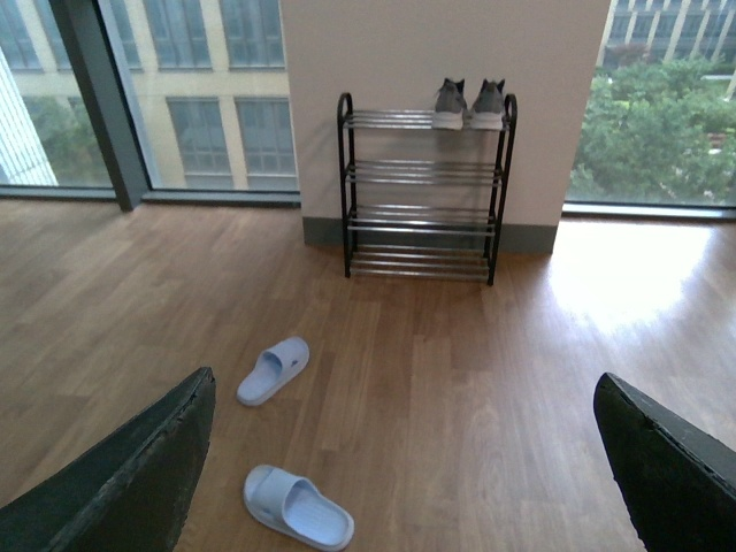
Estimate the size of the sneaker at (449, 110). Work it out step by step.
Real size ≈ 13.2 cm
Edge pixels: (448, 128), (451, 80)
Apparent size = √((451 − 448)² + (128 − 80)²) = 48 px
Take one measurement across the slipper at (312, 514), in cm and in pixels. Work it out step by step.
Real size ≈ 21.3 cm
Edge pixels: (245, 484), (352, 532)
Apparent size = √((352 − 245)² + (532 − 484)²) = 117 px
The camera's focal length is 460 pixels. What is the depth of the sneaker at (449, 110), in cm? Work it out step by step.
Depth = focal length × real size / apparent size = 460 × 13.2 / 48 = 126.5 cm
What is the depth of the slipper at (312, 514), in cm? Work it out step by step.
Depth = focal length × real size / apparent size = 460 × 21.3 / 117 = 83.7 cm
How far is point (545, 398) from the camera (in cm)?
105.6
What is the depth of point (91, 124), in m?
1.919
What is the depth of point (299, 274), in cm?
154.2
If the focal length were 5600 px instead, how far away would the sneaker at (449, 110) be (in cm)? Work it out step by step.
Depth = focal length × real size / apparent size = 5600 × 13.2 / 48 = 1540.0 cm
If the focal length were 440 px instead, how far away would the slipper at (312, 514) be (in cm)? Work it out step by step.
Depth = focal length × real size / apparent size = 440 × 21.3 / 117 = 80.1 cm
